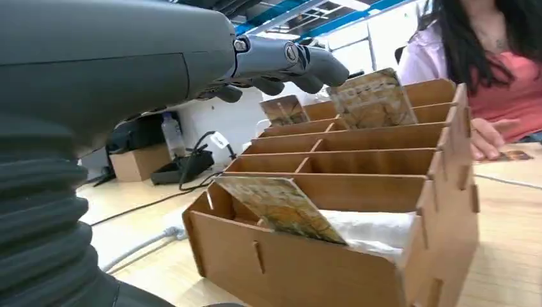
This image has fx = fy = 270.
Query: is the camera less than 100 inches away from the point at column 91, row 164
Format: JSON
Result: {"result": true}
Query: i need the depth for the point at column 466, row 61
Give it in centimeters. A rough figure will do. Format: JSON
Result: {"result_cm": 68}
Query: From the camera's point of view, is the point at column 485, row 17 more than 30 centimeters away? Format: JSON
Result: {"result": true}
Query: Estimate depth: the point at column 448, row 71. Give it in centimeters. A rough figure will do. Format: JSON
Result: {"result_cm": 69}
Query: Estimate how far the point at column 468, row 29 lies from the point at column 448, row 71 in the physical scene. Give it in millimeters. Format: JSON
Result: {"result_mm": 109}
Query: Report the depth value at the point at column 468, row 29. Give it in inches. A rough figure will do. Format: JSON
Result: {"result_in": 26}
